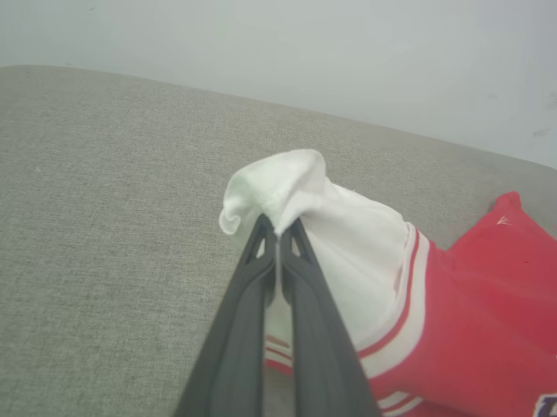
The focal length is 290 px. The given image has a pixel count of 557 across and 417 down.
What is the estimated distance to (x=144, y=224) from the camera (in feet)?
0.691

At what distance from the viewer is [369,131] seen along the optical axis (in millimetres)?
434

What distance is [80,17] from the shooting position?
0.500m

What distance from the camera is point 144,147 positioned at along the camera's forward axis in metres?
0.276

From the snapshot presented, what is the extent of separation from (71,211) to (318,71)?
0.517m

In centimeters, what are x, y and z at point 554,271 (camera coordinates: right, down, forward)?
(27.4, 6.3, 26.6)

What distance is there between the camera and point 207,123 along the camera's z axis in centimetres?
34.0

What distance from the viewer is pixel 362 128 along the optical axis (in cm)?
43.6

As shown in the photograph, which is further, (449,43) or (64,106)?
(449,43)

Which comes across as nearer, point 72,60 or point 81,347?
point 81,347

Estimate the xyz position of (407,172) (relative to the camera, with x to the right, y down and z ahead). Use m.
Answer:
(0.160, -0.045, 0.348)

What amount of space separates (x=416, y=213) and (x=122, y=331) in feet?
0.888

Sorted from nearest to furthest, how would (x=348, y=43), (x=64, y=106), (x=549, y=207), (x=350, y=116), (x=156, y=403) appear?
(x=156, y=403)
(x=64, y=106)
(x=549, y=207)
(x=348, y=43)
(x=350, y=116)

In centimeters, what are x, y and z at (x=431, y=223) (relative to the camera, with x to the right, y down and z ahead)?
(15.5, 1.5, 28.4)

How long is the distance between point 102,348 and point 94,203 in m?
0.110

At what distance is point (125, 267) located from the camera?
18.5cm

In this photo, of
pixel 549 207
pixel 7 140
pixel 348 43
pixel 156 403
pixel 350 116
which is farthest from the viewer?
pixel 350 116

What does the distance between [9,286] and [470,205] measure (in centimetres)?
41.5

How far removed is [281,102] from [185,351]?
551 mm

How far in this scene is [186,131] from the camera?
31.6 cm

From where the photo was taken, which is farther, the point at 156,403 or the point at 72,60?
the point at 72,60

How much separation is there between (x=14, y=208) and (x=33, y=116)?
14.2cm

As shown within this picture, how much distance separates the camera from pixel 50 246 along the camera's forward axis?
0.604 feet
